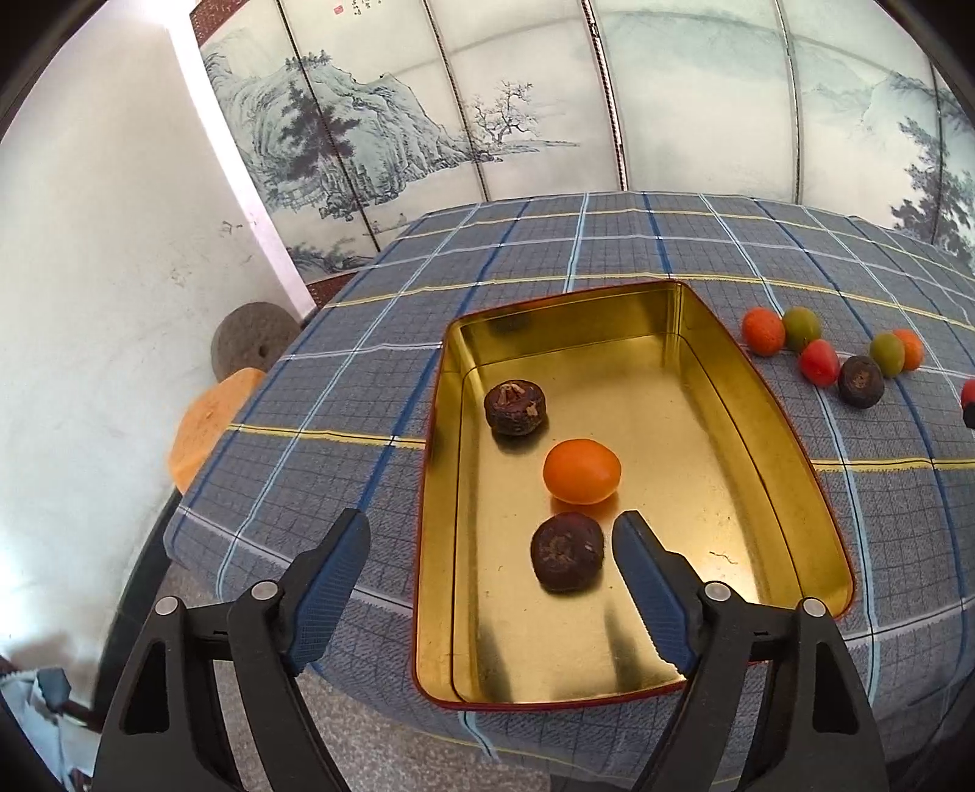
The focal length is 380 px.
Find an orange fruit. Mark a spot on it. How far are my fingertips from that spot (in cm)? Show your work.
Where the fingertips would meet: pixel (488, 510), depth ≈ 13.1 cm
Orange fruit: pixel (581, 471), depth ≈ 17.6 cm
Ahead = object depth - fingertip depth = 17.6 - 13.1 = 4.5 cm
Right of the fingertips ≈ 4.5 cm
Down from the fingertips ≈ -0.6 cm
Total distance = √(ahead² + right² + down²) = √(4.5² + 4.5² + (-0.6)²) = 6.4 cm
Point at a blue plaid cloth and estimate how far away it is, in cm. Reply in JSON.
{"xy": [342, 390], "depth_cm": 32.6}
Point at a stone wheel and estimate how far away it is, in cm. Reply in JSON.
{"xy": [250, 343], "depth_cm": 133.2}
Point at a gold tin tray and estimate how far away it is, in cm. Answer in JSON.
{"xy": [792, 487], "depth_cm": 13.3}
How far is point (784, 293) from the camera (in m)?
0.27
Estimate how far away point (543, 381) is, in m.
0.27
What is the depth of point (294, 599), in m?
0.07
